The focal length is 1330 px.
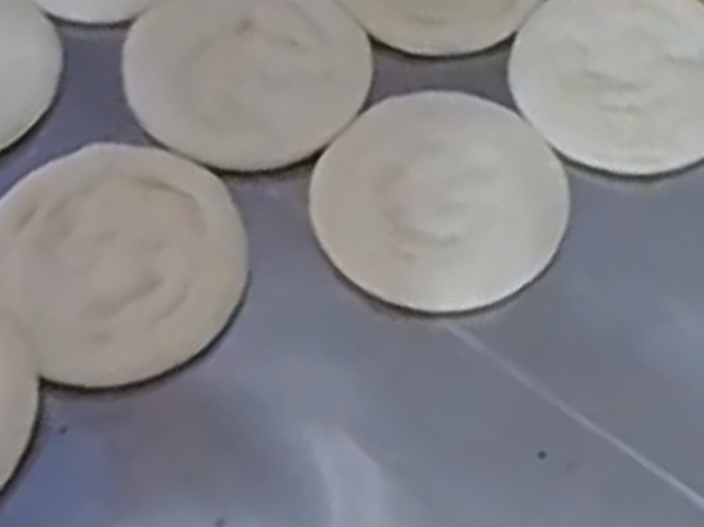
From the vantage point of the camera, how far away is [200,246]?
0.794 m

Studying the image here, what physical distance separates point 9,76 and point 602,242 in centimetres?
38.2

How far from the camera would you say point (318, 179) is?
82.0cm

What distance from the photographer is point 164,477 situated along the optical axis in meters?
0.727

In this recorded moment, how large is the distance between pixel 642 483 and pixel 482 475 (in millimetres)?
85

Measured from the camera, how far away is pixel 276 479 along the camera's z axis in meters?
0.724

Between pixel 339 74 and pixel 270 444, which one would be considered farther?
pixel 339 74

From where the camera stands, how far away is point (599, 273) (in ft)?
2.581

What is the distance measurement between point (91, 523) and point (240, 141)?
0.247 meters

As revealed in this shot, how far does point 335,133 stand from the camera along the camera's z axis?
2.744 feet

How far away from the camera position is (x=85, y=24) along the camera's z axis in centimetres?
88.7

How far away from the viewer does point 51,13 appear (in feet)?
2.898

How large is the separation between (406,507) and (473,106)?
0.843 feet

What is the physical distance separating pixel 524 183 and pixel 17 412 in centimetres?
31.1

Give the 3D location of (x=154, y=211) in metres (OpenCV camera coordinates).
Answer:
(-0.115, -0.032, 0.801)

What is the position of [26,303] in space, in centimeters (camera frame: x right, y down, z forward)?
(-17.9, 2.1, 76.4)

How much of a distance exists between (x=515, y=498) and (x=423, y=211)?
177mm

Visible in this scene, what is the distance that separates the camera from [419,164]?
805mm

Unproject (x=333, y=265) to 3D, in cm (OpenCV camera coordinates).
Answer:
(-1.0, 0.1, 78.8)

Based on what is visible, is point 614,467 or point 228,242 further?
point 228,242
